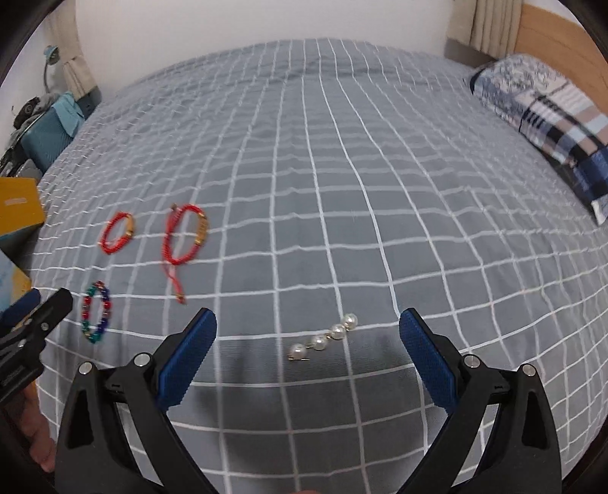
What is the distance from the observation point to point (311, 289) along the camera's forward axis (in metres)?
0.18

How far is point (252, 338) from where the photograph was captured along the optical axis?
0.16 meters

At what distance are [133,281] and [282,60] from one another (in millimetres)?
751

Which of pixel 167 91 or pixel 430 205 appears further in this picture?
pixel 167 91

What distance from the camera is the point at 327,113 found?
0.39 metres

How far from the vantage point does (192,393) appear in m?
0.14

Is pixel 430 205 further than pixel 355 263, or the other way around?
pixel 430 205

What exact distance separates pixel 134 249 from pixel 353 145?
0.32m

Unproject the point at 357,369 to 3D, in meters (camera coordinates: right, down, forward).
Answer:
(0.033, 0.086, 0.147)

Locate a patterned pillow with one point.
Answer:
(547, 110)

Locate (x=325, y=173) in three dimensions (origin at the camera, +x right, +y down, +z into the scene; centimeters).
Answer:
(1.7, -8.7, 26.5)

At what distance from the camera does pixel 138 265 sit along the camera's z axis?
0.19m

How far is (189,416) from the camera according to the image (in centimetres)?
12.4

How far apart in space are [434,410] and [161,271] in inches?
10.30

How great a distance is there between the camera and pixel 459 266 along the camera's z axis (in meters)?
0.19

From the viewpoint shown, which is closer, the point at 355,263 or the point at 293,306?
the point at 293,306

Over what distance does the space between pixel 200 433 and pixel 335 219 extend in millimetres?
221

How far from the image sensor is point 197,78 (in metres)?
0.58
